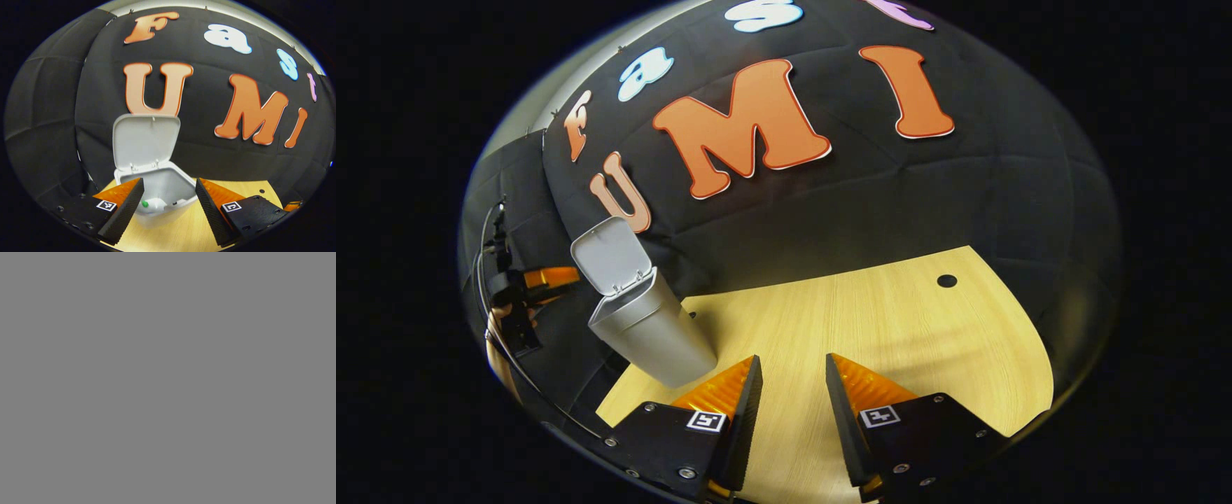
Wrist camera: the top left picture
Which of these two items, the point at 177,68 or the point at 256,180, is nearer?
the point at 177,68

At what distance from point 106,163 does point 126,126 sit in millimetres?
583

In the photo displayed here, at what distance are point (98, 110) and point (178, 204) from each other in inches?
23.30

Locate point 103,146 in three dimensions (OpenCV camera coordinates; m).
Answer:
(-0.404, 0.142, 0.607)

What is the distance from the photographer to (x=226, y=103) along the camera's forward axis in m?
0.394

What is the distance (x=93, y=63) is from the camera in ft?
1.374

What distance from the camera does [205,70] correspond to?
0.367 meters

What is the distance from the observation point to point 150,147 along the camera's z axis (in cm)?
32.7

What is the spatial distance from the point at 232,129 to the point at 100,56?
78.6cm

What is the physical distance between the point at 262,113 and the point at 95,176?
1.186 metres

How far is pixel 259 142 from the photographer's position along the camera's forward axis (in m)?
0.411

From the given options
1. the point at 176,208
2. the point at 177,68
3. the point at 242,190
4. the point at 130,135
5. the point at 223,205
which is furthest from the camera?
the point at 242,190

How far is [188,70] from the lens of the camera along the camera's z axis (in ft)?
1.233

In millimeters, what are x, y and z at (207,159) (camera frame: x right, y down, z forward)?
(201, 190, 514)

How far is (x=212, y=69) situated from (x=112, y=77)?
45.6 centimetres

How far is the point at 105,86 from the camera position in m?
0.478

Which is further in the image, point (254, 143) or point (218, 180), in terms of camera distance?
point (218, 180)

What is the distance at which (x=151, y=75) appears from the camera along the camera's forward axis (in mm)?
423

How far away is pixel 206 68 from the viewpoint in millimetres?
362

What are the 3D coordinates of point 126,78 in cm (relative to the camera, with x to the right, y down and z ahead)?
(-19.4, -25.0, 45.1)

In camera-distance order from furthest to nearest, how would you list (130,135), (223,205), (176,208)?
1. (130,135)
2. (176,208)
3. (223,205)

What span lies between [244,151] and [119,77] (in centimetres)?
74.5
